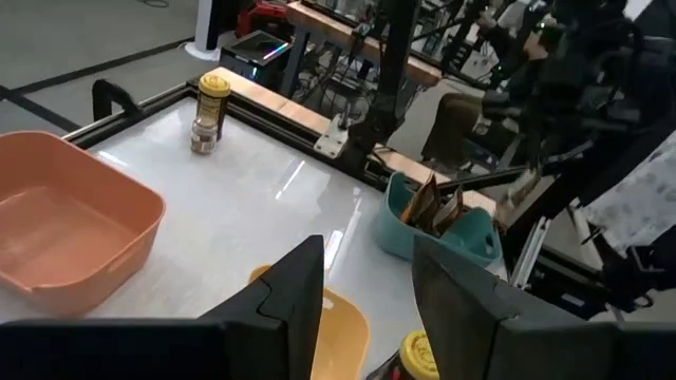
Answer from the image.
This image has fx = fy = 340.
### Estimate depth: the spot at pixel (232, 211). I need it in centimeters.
Close to 52.3 cm.

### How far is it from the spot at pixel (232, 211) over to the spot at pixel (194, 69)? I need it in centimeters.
About 231.8 cm apart.

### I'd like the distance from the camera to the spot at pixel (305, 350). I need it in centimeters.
About 7.5 cm.

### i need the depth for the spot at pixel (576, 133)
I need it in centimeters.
About 45.2 cm.

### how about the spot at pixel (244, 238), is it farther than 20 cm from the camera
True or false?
True.

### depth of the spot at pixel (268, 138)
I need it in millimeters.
I'd estimate 696 mm.

